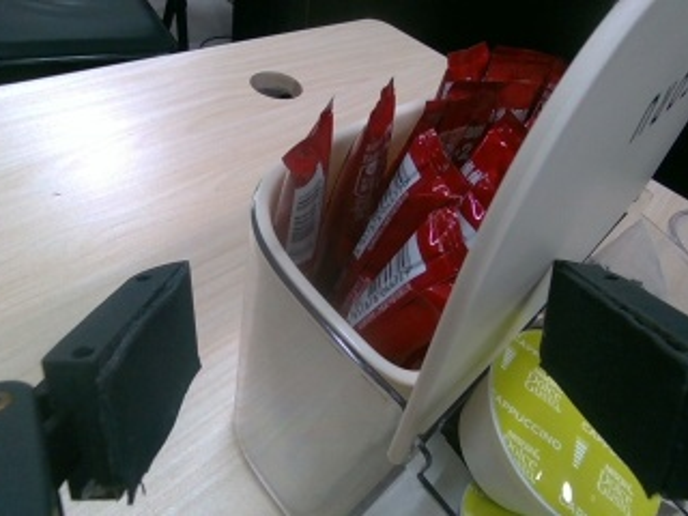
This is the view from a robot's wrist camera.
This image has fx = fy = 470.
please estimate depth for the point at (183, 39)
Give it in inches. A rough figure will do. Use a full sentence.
Measured from the camera, the point at (183, 39) is 39 inches away.
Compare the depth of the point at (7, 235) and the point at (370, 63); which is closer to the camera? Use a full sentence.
The nearer to the camera, of the point at (7, 235) and the point at (370, 63), is the point at (7, 235).
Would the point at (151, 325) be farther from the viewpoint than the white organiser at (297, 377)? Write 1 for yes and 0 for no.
0
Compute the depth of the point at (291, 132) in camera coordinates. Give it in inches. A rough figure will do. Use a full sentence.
The estimated depth of the point at (291, 132) from the camera is 15 inches.
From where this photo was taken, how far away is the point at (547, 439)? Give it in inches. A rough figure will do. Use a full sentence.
Seen from the camera, the point at (547, 439) lies at a depth of 5 inches.
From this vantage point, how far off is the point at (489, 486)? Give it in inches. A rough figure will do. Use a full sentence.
The distance from the camera to the point at (489, 486) is 5 inches.
